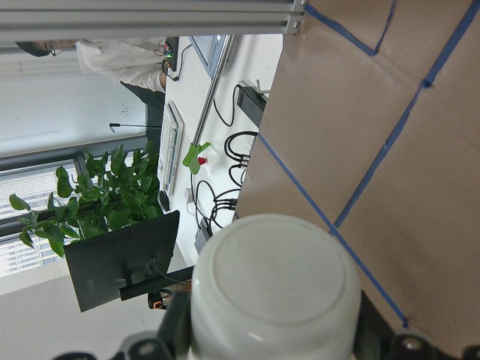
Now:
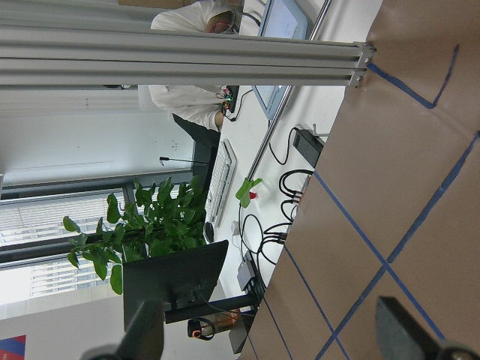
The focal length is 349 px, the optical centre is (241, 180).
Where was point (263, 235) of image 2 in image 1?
[216, 202]
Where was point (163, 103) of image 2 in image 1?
[99, 66]
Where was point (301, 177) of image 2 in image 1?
[248, 139]
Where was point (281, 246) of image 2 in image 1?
[232, 212]
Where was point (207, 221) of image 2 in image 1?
[161, 190]
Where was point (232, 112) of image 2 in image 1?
[173, 70]
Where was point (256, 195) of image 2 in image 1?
[206, 160]
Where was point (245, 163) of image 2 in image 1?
[192, 126]
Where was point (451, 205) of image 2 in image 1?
[396, 164]
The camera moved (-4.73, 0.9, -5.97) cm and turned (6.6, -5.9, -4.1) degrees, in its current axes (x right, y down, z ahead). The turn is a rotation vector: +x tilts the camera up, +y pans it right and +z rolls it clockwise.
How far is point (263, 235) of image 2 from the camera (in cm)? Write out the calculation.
Match in image 1: (216, 202)
Lens distortion: small
Without the rotation = (216, 202) rotated by (-6.6, 5.9, 4.1) degrees = (249, 242)
Disparity in x = 249 - 263 = -14 px
Pixels from centre = 249 - 241 = 8 px
Depth = (focal length · move right - pixels from centre · move ahead) / disparity = (349 · (-4.73) - 8 · (-5.97)) / (-14) = (-1650.77 - (-47.76)) / (-14) = -1603.01 / (-14) = 114.5 cm
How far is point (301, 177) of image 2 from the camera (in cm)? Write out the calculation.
Match in image 1: (248, 139)
Lens distortion: small
Without the rotation = (248, 139) rotated by (-6.6, 5.9, 4.1) degrees = (285, 181)
Disparity in x = 285 - 301 = -16 px
Pixels from centre = 285 - 241 = 44 px
Depth = (focal length · move right - pixels from centre · move ahead) / disparity = (349 · (-4.73) - 44 · (-5.97)) / (-16) = (-1650.77 - (-262.68)) / (-16) = -1388.09 / (-16) = 86.8 cm
